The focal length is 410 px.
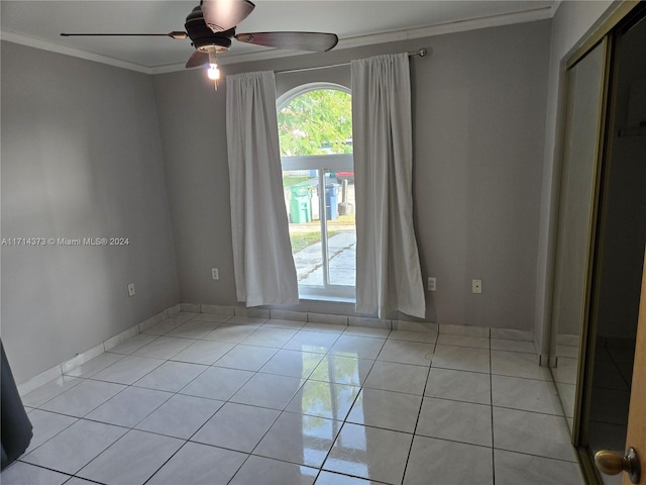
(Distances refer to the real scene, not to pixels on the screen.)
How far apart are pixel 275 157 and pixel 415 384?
210 centimetres

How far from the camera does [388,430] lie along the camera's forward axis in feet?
7.36

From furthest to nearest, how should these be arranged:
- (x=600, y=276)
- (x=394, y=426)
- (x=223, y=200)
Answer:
(x=223, y=200)
(x=394, y=426)
(x=600, y=276)

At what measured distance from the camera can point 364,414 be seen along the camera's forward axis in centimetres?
240

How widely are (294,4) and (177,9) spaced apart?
0.69 m

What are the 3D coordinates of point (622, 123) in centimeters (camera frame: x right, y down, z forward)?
(122, -49, 167)

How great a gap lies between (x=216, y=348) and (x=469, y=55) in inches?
117

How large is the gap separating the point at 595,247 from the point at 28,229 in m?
3.38

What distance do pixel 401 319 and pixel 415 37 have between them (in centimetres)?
223

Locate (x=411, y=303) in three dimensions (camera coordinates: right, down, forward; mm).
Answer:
(723, 500, 3348)

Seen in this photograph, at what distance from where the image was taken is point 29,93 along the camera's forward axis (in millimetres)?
2797

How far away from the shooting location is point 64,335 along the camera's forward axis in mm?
3082

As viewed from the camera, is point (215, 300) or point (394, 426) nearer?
point (394, 426)

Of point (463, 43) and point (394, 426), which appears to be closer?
point (394, 426)

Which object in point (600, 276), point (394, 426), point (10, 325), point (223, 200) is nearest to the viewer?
point (600, 276)

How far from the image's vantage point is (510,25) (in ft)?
9.30

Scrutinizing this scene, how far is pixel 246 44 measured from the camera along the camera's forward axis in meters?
3.20

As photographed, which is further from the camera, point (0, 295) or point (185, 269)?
point (185, 269)

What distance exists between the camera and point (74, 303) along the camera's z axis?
316 cm

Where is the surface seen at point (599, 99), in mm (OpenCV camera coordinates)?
(1205, -623, 1785)

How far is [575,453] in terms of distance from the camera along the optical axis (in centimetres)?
200

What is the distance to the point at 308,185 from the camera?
370cm

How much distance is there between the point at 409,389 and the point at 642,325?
6.64 ft
